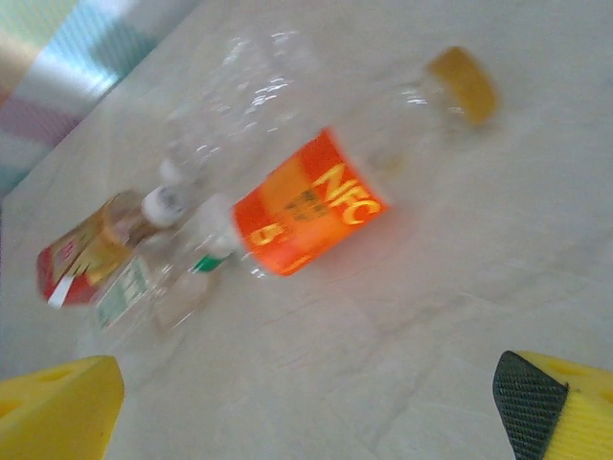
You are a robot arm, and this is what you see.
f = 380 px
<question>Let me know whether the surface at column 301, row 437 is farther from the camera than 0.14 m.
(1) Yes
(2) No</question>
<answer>1</answer>
